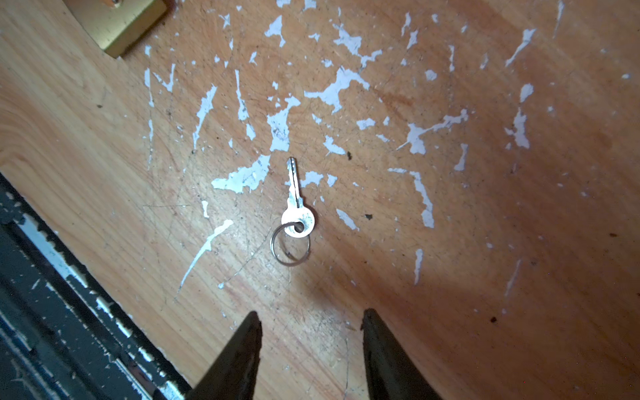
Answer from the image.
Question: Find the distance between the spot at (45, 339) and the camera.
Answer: 5.9 inches

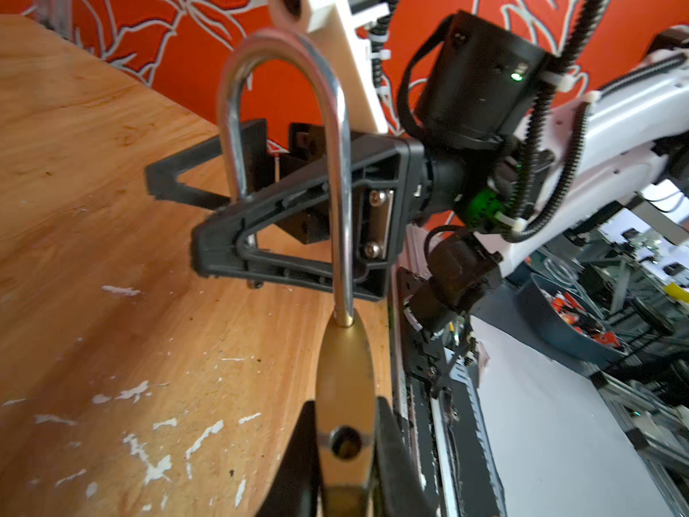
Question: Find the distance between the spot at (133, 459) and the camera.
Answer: 7.8 inches

